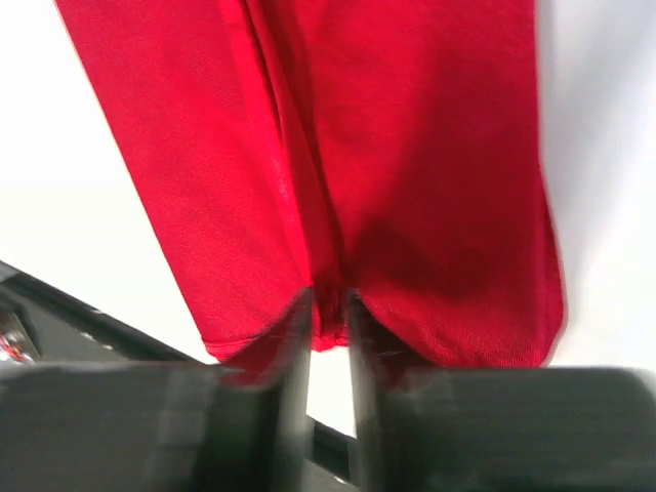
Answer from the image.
fingertip advance needed to reach the cloth near column 331, row 146: 1.9 centimetres.
